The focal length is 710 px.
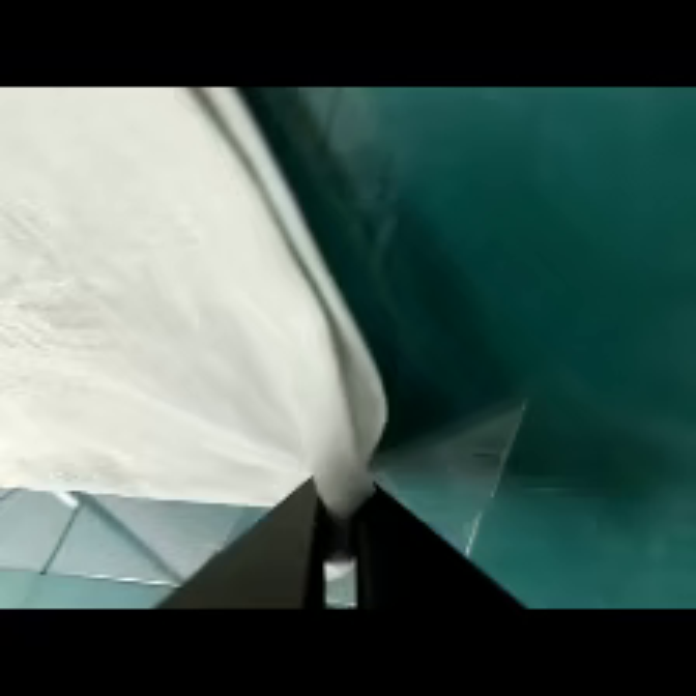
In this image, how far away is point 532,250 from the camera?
5.47 inches

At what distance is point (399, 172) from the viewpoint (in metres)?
0.14

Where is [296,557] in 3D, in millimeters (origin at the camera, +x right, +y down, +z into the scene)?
(-1, 29, 122)

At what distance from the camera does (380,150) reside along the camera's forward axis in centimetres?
13.5

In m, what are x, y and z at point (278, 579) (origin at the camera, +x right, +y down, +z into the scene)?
(-0.004, 0.030, 0.112)

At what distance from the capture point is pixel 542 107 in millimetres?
121

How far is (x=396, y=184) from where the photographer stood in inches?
5.48

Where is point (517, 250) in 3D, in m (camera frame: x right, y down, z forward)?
(0.042, -0.027, 0.140)

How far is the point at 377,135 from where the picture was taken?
13.3cm

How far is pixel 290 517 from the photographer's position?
0.14m

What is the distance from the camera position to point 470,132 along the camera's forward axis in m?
0.13

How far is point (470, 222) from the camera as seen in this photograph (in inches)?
5.48
